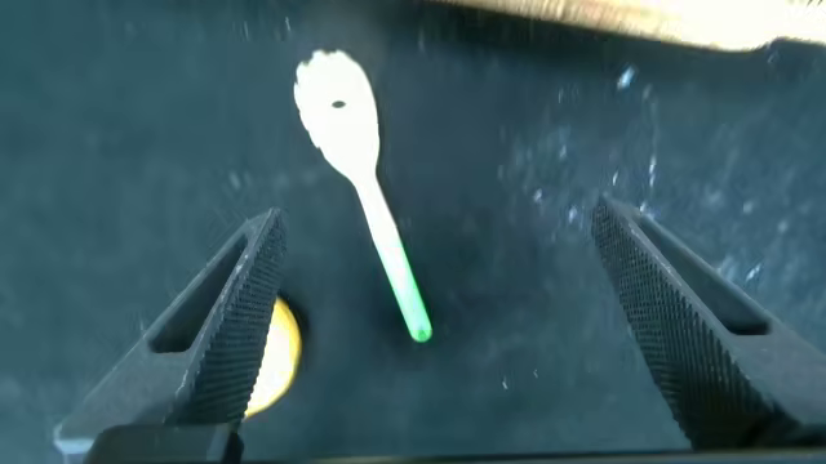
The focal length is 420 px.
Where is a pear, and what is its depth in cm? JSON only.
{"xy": [274, 362], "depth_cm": 22.3}
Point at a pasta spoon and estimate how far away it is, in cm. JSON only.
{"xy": [365, 208], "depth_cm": 23.7}
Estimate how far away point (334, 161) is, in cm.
22.3
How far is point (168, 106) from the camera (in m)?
0.209
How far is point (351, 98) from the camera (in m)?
0.216
